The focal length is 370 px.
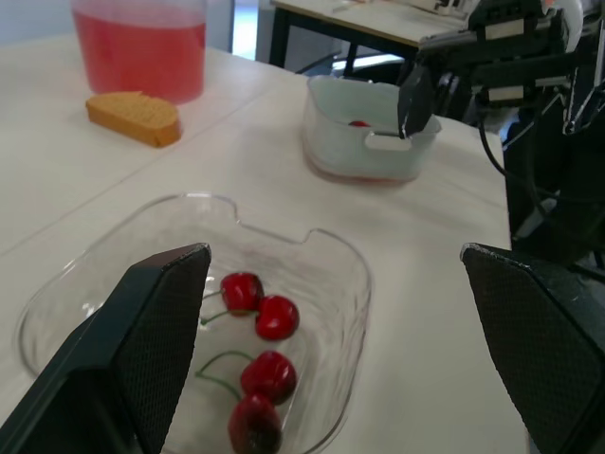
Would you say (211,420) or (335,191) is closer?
(211,420)

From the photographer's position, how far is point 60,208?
323 millimetres

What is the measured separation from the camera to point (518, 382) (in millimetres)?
75

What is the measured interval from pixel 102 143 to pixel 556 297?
0.457 metres

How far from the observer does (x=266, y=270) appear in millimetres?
304

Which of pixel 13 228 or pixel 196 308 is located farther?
pixel 13 228

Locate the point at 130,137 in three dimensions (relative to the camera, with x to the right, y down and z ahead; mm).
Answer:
(-201, -104, 436)

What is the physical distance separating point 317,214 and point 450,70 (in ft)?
0.600

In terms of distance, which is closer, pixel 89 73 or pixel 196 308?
pixel 196 308

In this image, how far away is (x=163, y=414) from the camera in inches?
2.75

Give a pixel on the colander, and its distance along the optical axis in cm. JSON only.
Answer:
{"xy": [331, 133], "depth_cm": 39.6}

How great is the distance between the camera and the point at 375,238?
1.201 ft

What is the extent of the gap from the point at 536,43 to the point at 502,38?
0.74 inches

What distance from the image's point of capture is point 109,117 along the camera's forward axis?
436 mm

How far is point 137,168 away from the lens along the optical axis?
15.47 inches

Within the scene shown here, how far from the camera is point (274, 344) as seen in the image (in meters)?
0.253

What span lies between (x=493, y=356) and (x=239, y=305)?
0.197 metres

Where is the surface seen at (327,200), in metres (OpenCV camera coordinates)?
(0.028, -0.028, 0.403)
